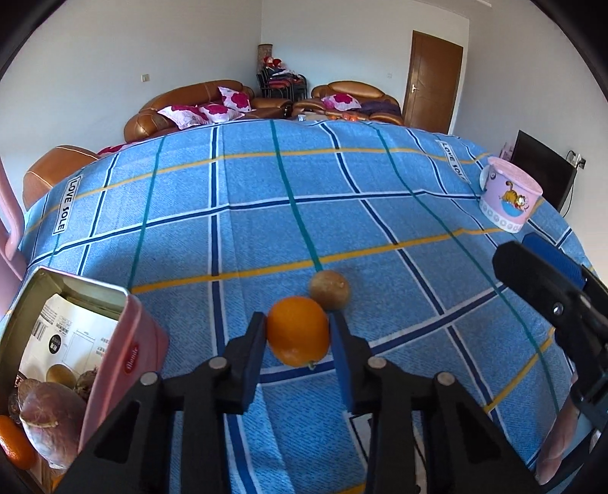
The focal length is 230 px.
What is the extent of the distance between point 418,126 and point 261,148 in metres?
4.158

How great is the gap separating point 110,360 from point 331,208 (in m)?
0.217

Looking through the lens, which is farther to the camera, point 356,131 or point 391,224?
point 356,131

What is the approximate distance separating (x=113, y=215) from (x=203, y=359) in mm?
203

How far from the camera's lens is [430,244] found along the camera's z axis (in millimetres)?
204

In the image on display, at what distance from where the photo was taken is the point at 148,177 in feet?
0.741

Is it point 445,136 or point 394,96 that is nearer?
point 445,136

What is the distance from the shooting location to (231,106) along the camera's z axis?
2296mm

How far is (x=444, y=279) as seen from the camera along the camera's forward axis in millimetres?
172

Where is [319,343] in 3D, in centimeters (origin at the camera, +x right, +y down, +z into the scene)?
(0.8, 4.8, 10.9)

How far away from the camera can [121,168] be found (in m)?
0.227

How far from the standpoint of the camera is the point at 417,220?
0.752 ft

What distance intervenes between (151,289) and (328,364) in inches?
5.55

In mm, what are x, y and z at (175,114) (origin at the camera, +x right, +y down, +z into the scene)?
(-1142, -1223, 1624)

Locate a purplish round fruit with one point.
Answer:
(45,422)

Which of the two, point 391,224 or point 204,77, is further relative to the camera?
point 204,77

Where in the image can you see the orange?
(297, 330)

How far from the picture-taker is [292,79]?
2.949 m

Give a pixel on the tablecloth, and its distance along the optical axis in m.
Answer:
(266, 197), 0.227 m

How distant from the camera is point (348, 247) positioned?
7.62 inches
